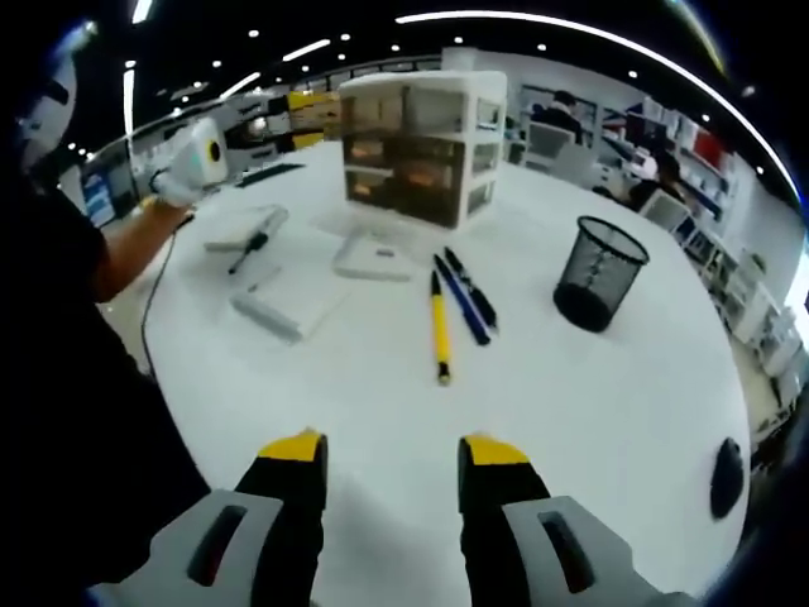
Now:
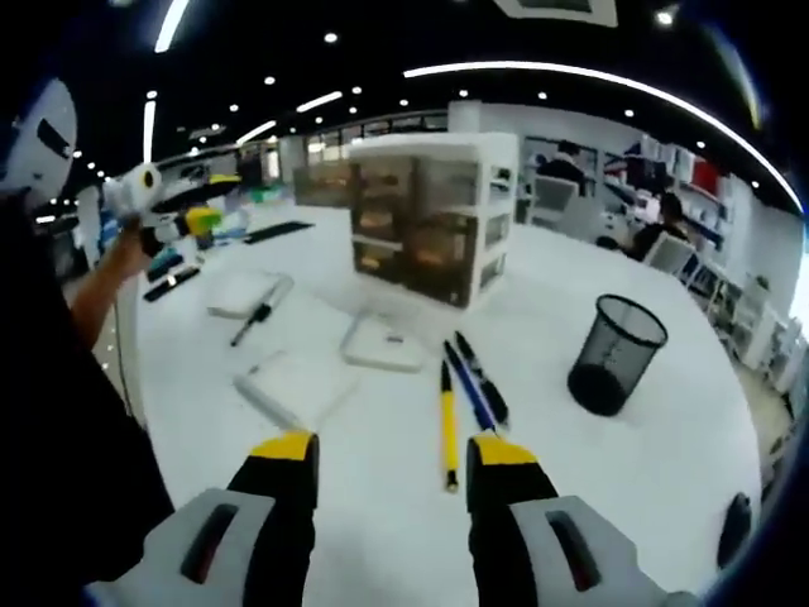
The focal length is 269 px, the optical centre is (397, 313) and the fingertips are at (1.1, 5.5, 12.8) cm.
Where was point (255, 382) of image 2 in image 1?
[254, 296]
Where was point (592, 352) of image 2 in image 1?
[576, 267]
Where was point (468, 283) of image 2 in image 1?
[456, 205]
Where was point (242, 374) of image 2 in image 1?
[240, 293]
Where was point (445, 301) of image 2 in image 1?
[435, 222]
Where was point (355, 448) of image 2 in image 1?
[350, 346]
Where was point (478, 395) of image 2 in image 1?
[467, 300]
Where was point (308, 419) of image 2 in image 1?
[305, 323]
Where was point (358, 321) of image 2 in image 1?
[350, 241]
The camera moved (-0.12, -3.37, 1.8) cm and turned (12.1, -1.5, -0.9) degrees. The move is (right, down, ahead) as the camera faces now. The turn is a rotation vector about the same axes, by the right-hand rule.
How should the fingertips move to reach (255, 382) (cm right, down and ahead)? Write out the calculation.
Match in image 1: (254, 296)
Lens distortion: too large to triangulate
Estimated depth ≈ 23.5 cm
Right of the camera ≈ -14.1 cm
Down from the camera ≈ 6.9 cm
Offset = (right, down, depth) − fingertips = (-14.1, 6.9, 23.5) − (1.1, 5.5, 12.8) = (-15.2, 1.4, 10.7) cm
Is that point where the fingertips would close? no
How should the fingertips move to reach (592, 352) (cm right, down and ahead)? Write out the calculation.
Match in image 1: (576, 267)
Lens distortion: too large to triangulate
Estimated depth ≈ 20.5 cm
Right of the camera ≈ 18.6 cm
Down from the camera ≈ 3.7 cm
Offset = (right, down, depth) − fingertips = (18.6, 3.7, 20.5) − (1.1, 5.5, 12.8) = (17.5, -1.8, 7.7) cm
Is that point where the fingertips would close? no
